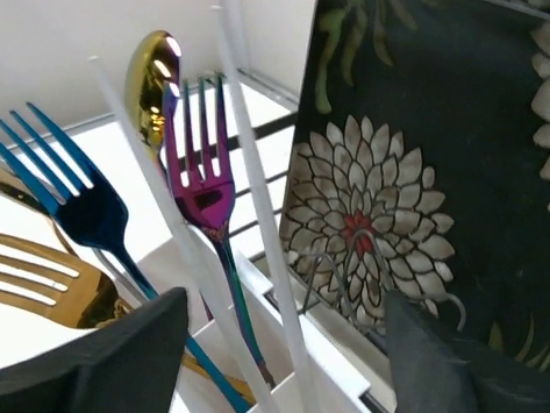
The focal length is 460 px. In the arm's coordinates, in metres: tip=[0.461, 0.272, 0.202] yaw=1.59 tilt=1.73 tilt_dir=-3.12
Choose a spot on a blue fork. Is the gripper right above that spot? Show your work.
Blue fork: at (94, 214)
Where the gripper would land: (288, 377)
Gap right in the image: about -0.070 m
Gap up in the image: about 0.031 m
Image right, in the arm's axes = (cos(yaw), sin(yaw)) = (cos(1.59), sin(1.59)) = (-0.019, 1.000)
Image up, in the arm's axes = (-sin(yaw), cos(yaw)) = (-1.000, -0.019)
Move = gap right * image right + gap up * image up = -0.070 * (-0.019, 1.000) + 0.031 * (-1.000, -0.019) = (-0.030, -0.071) m
New position = tip + move = (0.461, 0.272) + (-0.030, -0.071) = (0.431, 0.201) m
Distance to move = sqrt((-0.030)^2 + (-0.071)^2) = 0.077 m
Lined up (within 0.02 m)? 0.077 >= 0.02, so no
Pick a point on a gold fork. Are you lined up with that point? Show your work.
Gold fork: at (86, 297)
Where the gripper would land: (288, 377)
Gap right in the image: about -0.079 m
Gap up in the image: about 0.020 m
Image right, in the arm's axes = (cos(yaw), sin(yaw)) = (cos(1.59), sin(1.59)) = (-0.019, 1.000)
Image up, in the arm's axes = (-sin(yaw), cos(yaw)) = (-1.000, -0.019)
Move = gap right * image right + gap up * image up = -0.079 * (-0.019, 1.000) + 0.020 * (-1.000, -0.019) = (-0.018, -0.079) m
New position = tip + move = (0.461, 0.272) + (-0.018, -0.079) = (0.443, 0.193) m
Distance to move = sqrt((-0.018)^2 + (-0.079)^2) = 0.081 m
Lined up (within 0.02 m)? 0.081 >= 0.02, so no
